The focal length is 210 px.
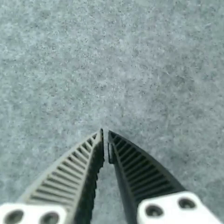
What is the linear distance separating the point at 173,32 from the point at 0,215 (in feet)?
0.541

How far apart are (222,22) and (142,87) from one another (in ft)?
0.305

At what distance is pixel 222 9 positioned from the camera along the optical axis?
178 millimetres

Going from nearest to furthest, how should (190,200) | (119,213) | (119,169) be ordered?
(190,200) < (119,169) < (119,213)

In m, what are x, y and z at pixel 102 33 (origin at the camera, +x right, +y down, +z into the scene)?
(-0.008, -0.062, 0.170)

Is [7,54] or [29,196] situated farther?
[7,54]

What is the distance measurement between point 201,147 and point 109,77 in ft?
0.294

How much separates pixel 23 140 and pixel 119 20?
118 millimetres

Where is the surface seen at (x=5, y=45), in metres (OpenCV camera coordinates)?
(-0.079, -0.049, 0.163)

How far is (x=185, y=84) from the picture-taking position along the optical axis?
16.5 cm

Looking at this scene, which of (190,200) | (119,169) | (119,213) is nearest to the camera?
(190,200)

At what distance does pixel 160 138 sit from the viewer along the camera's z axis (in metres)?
0.157

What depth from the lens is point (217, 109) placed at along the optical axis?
0.532 ft

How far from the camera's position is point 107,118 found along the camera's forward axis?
15.8cm

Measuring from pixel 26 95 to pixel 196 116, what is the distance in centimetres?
12.9

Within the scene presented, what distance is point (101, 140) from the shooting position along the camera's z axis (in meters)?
0.121

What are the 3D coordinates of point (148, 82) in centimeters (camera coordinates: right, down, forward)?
(2.9, -2.3, 16.3)

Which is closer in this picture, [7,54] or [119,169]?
[119,169]

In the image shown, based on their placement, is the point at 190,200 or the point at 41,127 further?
the point at 41,127

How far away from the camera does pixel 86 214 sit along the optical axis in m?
0.086

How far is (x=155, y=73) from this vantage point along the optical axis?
16.5 cm

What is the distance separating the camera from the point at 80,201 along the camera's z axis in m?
0.080

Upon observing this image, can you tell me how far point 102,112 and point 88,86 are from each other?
0.88 inches
